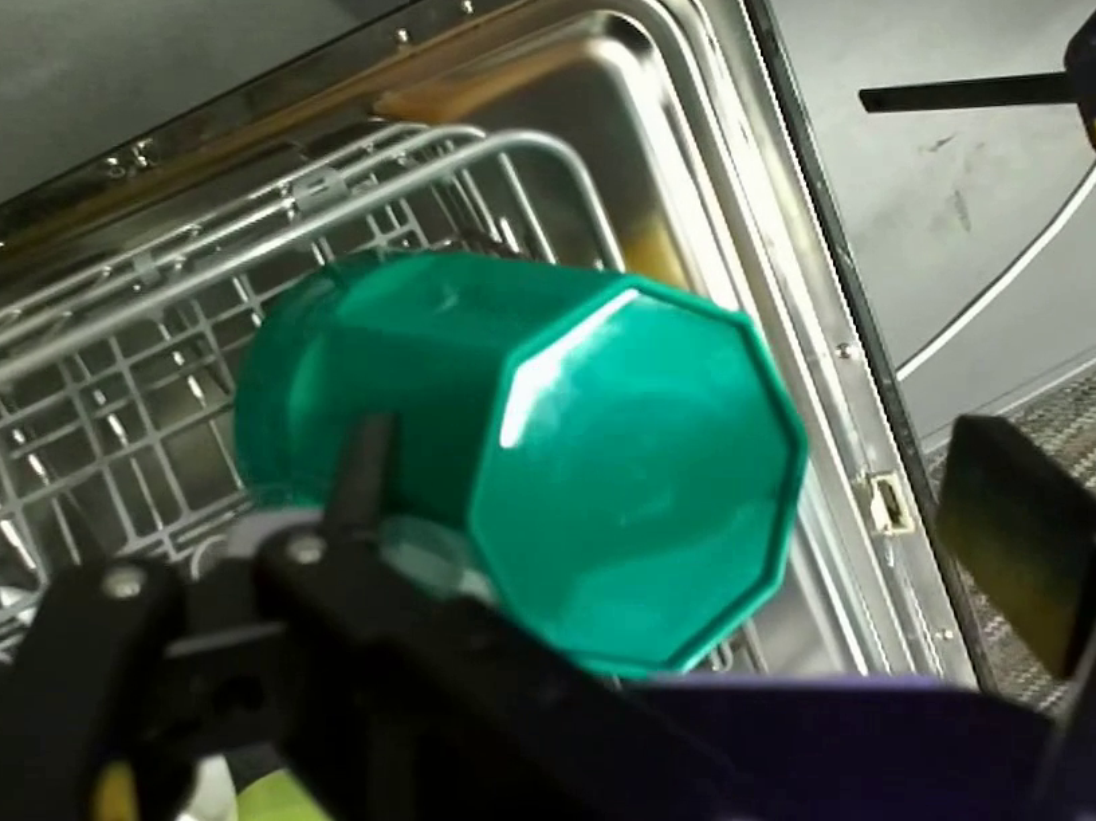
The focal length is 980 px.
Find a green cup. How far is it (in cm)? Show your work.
Location: (600, 436)
Edge pixels: (470, 546), (617, 275)
Size in pixels = √((617 - 470)² + (546 - 275)²) = 308 px
True size ≈ 4.9 cm
Depth = focal length · true size / size in pixels = 980 · 4.9 / 308 = 15.6 cm
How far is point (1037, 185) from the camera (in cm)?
113.4
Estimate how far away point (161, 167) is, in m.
0.528
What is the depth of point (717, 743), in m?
0.086
